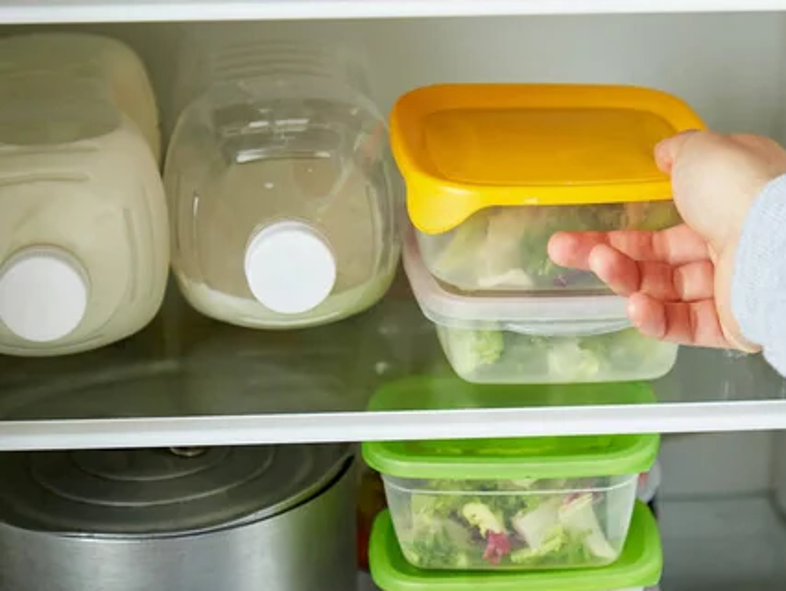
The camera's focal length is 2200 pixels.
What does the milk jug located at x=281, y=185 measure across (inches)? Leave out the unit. 4.3
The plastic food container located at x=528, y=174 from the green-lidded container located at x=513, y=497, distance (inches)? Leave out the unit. 6.5
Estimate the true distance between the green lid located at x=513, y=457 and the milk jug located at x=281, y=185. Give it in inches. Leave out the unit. 6.9
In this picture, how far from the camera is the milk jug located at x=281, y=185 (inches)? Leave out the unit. 42.6
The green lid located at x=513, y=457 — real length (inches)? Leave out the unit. 5.6
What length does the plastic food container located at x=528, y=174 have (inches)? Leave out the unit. 5.6
